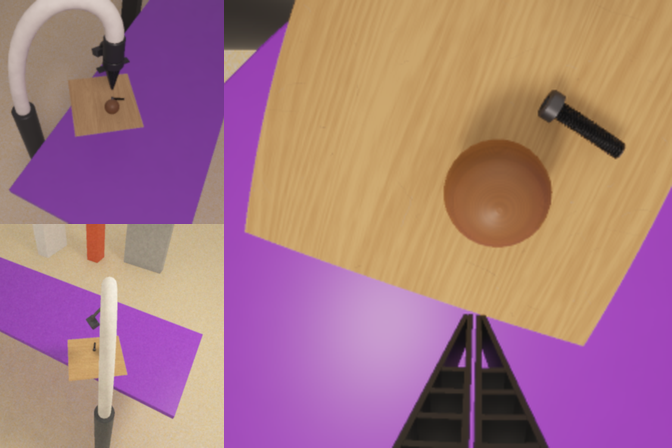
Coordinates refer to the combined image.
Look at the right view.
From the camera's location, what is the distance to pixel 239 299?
11.93 inches

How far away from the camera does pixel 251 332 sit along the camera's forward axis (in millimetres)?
314

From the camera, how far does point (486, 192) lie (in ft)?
0.652

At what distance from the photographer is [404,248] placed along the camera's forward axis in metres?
0.275

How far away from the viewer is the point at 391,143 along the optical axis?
0.825ft

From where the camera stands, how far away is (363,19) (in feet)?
0.742

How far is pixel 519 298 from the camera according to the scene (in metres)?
0.282

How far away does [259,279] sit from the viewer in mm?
294

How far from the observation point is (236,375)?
0.334 metres
